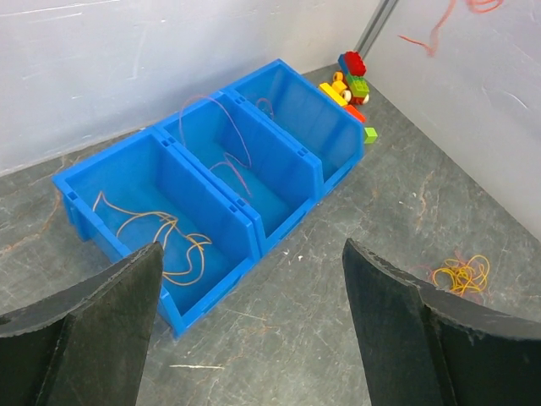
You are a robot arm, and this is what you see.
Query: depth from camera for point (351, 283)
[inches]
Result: 5.5
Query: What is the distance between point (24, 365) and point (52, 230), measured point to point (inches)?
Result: 20.5
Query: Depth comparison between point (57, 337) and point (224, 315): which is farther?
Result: point (224, 315)
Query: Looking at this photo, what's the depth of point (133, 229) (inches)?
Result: 21.1
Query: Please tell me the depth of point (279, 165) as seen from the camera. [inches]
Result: 24.1
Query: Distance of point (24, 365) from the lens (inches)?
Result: 2.3
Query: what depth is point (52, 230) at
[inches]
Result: 19.9
